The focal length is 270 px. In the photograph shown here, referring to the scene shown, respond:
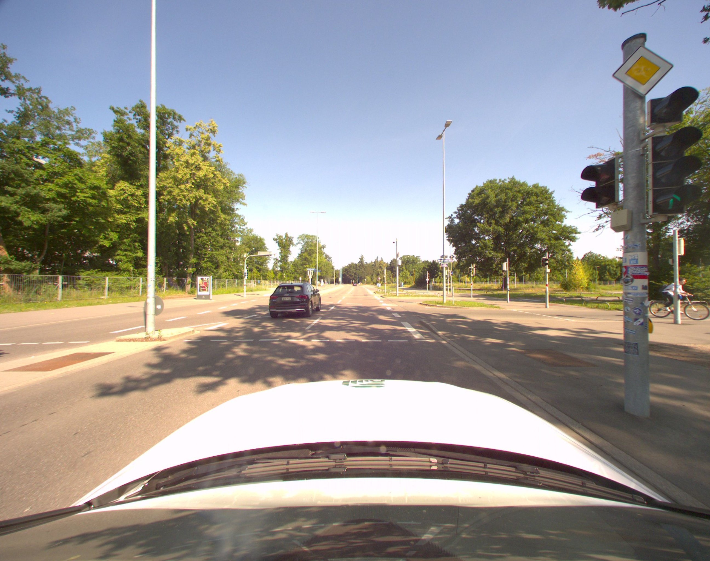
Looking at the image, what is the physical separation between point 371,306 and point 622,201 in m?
21.9

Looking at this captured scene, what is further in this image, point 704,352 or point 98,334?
point 98,334

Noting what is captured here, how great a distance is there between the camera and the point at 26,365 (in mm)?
5117

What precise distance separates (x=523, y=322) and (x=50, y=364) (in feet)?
41.7

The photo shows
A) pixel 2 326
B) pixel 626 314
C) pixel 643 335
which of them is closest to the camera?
pixel 643 335

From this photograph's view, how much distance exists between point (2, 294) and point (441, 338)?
88.1ft

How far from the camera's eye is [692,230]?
17186mm

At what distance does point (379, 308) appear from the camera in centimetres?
1592

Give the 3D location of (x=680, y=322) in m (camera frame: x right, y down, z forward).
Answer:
(12.03, 1.61, 9.96)

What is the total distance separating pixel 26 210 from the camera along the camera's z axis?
1779cm

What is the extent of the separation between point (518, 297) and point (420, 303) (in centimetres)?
1420

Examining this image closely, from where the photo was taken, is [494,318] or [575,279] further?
[575,279]

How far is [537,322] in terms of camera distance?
31.6 feet

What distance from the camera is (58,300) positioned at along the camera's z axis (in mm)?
19486

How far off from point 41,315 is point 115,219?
1480 cm

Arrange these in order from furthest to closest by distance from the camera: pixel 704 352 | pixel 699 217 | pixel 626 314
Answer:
pixel 699 217 → pixel 626 314 → pixel 704 352

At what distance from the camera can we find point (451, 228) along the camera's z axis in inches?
1977

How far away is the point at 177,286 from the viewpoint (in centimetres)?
3470

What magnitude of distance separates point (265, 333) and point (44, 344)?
217 inches

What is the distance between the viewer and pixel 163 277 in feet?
109

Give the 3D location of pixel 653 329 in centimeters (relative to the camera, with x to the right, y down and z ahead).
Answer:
(912, 156, 826)

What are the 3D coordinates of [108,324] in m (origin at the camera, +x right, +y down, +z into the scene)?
(-10.41, 1.86, 11.00)

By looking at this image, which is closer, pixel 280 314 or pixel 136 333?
pixel 136 333
